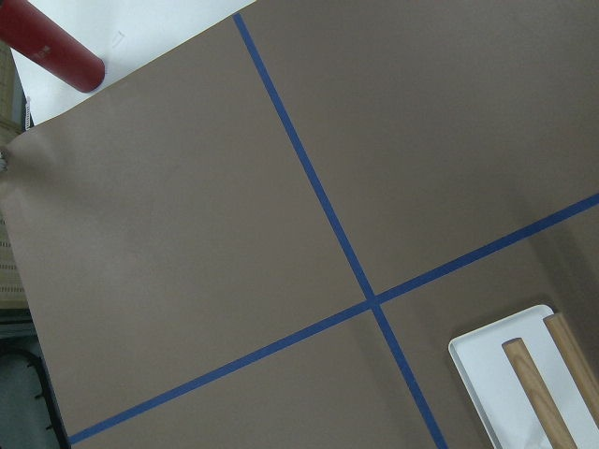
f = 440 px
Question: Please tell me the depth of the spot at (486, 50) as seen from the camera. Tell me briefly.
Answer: 18.9 inches.

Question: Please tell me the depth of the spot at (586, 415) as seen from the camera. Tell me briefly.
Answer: 16.0 inches.

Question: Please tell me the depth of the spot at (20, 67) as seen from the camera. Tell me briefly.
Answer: 28.7 inches.

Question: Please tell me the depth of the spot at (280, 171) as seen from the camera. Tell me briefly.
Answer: 20.1 inches.

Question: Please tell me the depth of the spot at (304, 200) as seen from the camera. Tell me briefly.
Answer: 19.7 inches.

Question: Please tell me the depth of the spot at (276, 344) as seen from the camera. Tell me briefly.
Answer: 19.0 inches.

